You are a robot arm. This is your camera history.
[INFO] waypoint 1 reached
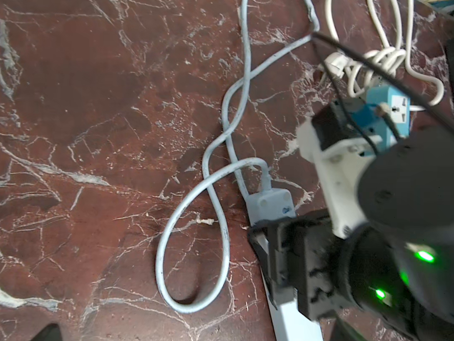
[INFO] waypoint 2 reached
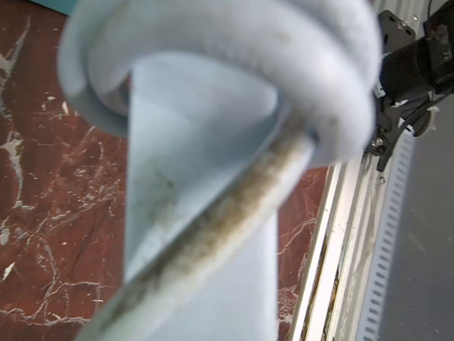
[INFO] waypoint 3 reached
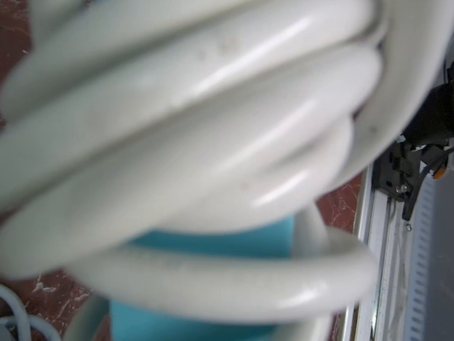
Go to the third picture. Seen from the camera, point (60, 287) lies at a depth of 21.6 cm.
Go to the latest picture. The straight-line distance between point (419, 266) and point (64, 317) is 43.1 cm.
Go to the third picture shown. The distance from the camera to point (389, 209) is 40.1 cm.
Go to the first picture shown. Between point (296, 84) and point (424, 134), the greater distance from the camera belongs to point (296, 84).
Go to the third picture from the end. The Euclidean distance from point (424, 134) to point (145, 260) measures 23.1 cm.
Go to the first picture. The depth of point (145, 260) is 26.3 cm.
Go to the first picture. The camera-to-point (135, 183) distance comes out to 26.8 cm.
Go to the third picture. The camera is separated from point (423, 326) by 39.0 cm.
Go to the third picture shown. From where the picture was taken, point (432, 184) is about 44.7 cm away.
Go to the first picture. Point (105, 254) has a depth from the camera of 24.5 cm.
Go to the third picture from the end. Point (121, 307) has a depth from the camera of 24.7 cm.
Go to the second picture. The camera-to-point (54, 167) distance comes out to 24.1 cm.
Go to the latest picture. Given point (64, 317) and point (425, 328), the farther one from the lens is point (425, 328).
